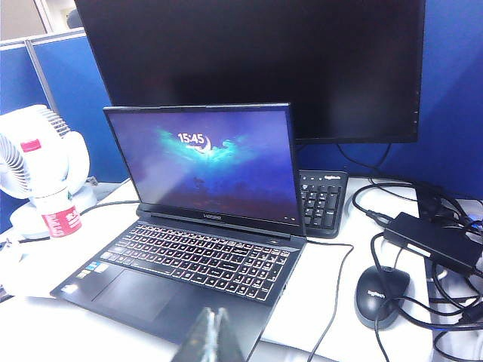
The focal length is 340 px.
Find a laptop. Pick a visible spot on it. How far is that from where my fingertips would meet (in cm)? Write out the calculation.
Where the fingertips would meet: pixel (213, 313), depth ≈ 9.6 cm
Laptop: pixel (215, 241), depth ≈ 61.3 cm
Ahead = object depth − fingertip depth = 61.3 − 9.6 = 51.7 cm
Right of the fingertips ≈ -4.5 cm
Down from the fingertips ≈ 7.3 cm
Distance = √(ahead² + right² + down²) = √(51.7² + (-4.5)² + 7.3²) = 52.4 cm
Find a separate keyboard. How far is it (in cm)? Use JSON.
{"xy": [322, 188], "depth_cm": 66.0}
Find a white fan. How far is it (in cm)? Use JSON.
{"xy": [44, 156], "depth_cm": 63.7}
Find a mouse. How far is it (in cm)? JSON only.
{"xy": [370, 298], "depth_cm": 43.2}
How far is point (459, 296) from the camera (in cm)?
49.7
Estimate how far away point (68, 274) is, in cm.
60.4
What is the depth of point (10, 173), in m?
0.81
